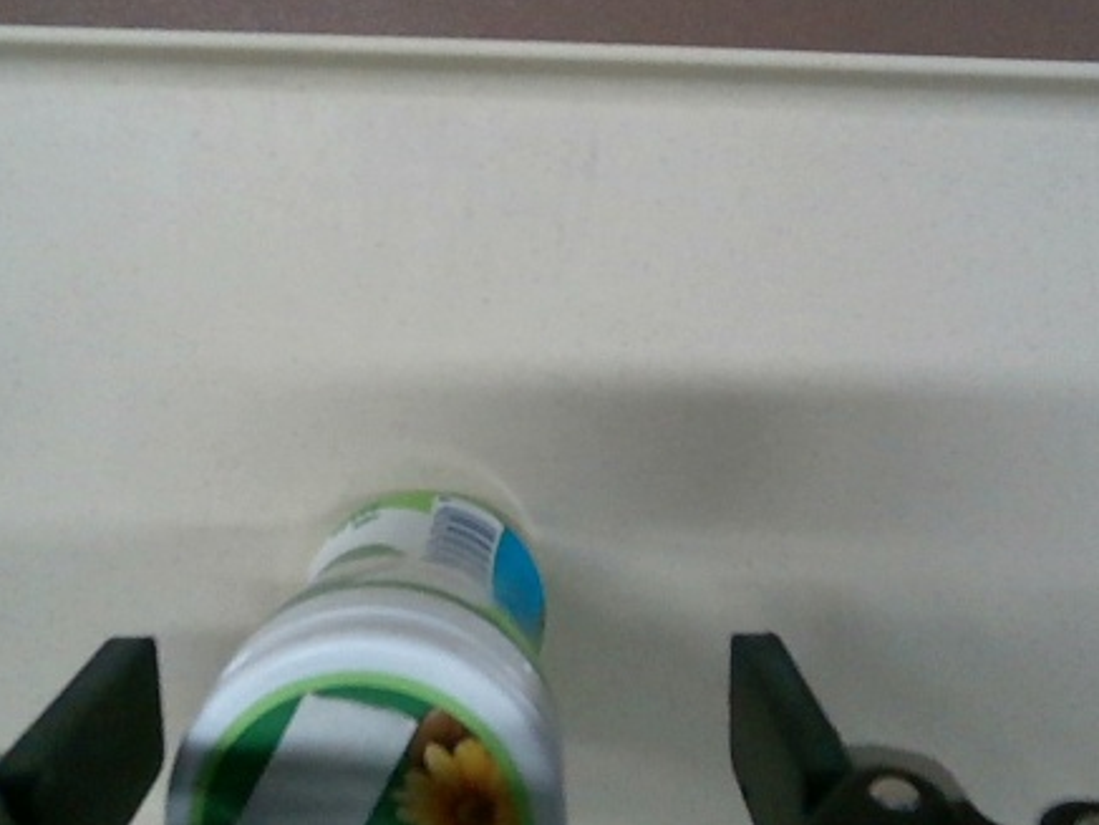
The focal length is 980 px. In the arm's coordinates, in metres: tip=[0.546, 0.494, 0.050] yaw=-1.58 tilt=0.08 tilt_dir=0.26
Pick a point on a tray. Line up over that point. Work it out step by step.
Tray: at (903, 359)
Going straight down, the gripper lands at: (449, 643)
Gap right in the picture: about 0.094 m
Gap up in the picture: about 0.038 m
Picture right, in the arm's axes = (cos(yaw), sin(yaw)) = (cos(-1.58), sin(-1.58)) = (-0.009, -1.000)
Picture up, in the arm's axes = (-sin(yaw), cos(yaw)) = (1.000, -0.009)
Move = gap right * picture right + gap up * picture up = 0.094 * (-0.009, -1.000) + 0.038 * (1.000, -0.009) = (0.037, -0.094) m
Goal = tip + move = (0.546, 0.494) + (0.037, -0.094) = (0.583, 0.400) m
Length of the move = sqrt(0.037^2 + (-0.094)^2) = 0.101 m
Already lined up (within 0.02 m)? 0.101 >= 0.02, so no
